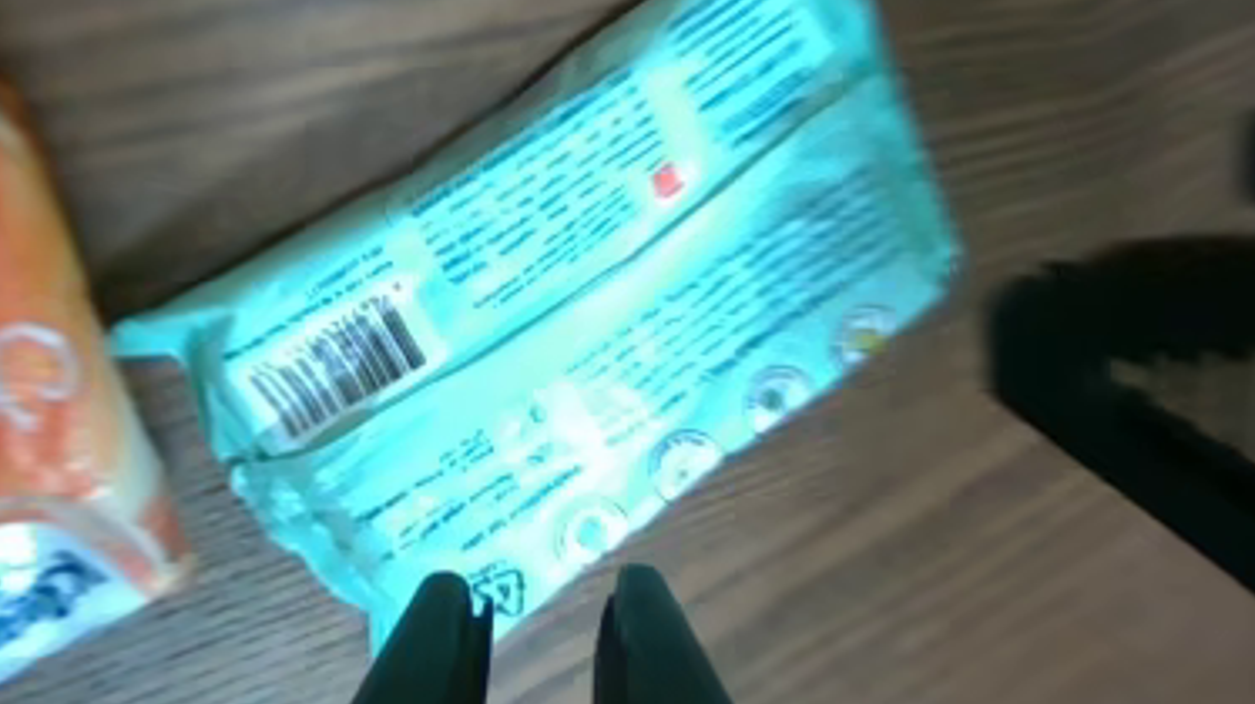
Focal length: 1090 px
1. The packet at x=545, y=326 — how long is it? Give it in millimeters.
about 125 mm
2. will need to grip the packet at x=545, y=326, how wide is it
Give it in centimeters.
about 7 cm
